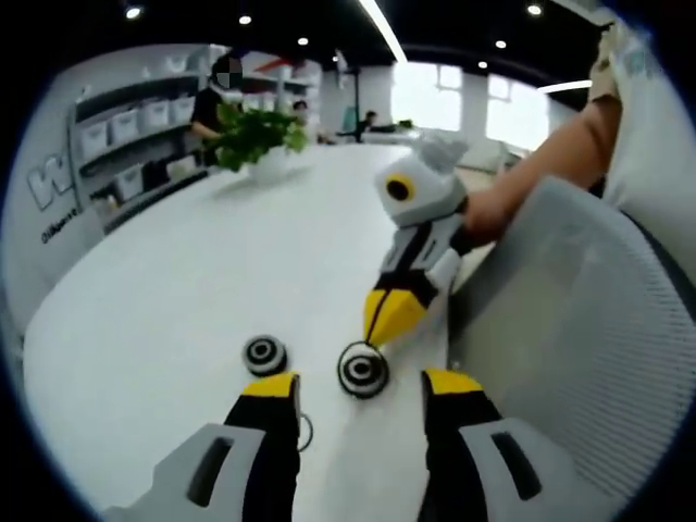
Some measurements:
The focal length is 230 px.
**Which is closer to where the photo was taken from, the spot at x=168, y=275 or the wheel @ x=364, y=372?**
The wheel @ x=364, y=372

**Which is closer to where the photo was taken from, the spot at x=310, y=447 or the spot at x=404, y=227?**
The spot at x=310, y=447

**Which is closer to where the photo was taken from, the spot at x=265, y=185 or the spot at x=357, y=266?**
The spot at x=357, y=266

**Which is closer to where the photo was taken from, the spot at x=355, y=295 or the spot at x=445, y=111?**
The spot at x=355, y=295

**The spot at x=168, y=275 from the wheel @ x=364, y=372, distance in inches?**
15.0 inches

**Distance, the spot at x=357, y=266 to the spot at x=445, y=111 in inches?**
202.3 inches

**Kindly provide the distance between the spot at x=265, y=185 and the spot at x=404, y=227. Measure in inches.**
25.5 inches

